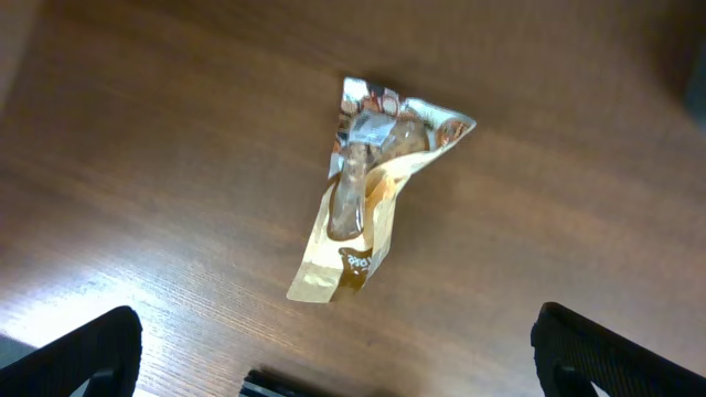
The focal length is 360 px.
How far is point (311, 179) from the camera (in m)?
0.376
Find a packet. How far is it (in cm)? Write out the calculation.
Position in the image: (398, 131)
Edge pixels: (360, 288), (410, 98)
Apparent span = sqrt((410 - 360)**2 + (288 - 98)**2) = 196 px
Physical span ~ 17.8 cm
Depth = focal length * physical span / apparent span = 360 * 17.8 / 196 = 32.7 cm
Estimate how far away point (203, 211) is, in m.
0.379
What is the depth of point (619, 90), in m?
0.366
